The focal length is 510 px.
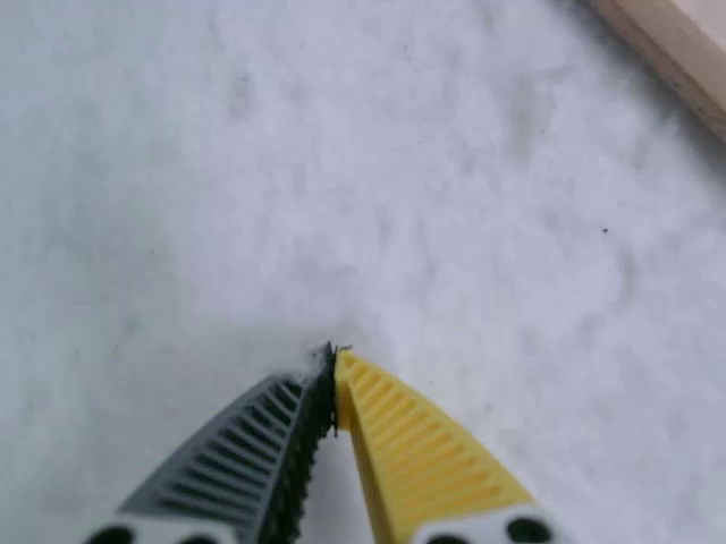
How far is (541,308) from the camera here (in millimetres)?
130

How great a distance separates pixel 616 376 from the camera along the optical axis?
124mm

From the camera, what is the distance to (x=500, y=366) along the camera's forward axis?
130mm

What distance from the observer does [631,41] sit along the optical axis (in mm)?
133

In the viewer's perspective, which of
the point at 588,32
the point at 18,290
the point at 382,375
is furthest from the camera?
the point at 18,290

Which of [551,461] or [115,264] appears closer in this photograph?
[551,461]

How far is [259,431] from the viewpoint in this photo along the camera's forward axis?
0.096 metres

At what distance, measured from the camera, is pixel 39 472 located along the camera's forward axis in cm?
15.2

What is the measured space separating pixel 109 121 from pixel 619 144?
0.490ft

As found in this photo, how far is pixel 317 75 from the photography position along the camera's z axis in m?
0.150

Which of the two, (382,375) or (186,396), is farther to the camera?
(186,396)

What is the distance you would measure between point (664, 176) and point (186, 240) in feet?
0.427

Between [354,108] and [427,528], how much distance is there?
0.111 metres

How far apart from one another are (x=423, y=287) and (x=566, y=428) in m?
0.049

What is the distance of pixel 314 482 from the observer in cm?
13.4

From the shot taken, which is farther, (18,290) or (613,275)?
(18,290)

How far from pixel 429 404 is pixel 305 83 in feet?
0.326

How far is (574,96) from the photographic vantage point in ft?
0.444

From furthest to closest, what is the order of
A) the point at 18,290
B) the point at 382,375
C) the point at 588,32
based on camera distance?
the point at 18,290
the point at 588,32
the point at 382,375

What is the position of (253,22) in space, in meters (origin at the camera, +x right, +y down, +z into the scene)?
(-0.033, -0.077, 0.157)

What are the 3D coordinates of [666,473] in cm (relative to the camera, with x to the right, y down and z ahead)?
(7.1, 4.7, 12.0)

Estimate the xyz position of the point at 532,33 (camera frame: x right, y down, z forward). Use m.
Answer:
(0.046, -0.065, 0.140)
